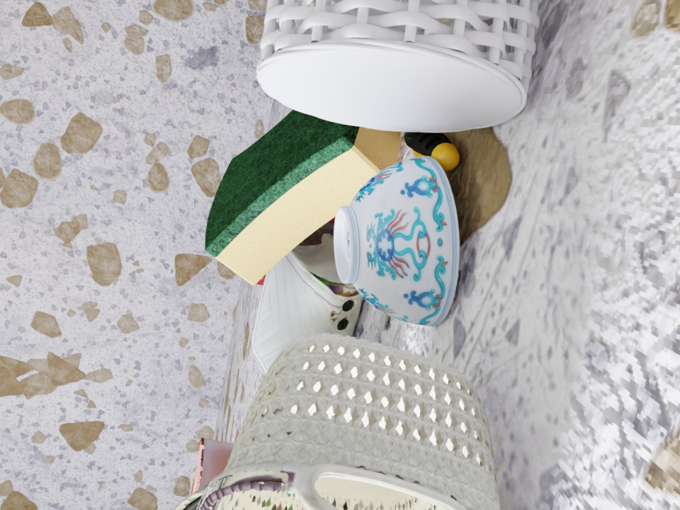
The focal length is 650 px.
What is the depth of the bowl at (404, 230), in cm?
54.7
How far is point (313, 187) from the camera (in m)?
0.739
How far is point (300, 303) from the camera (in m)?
0.782
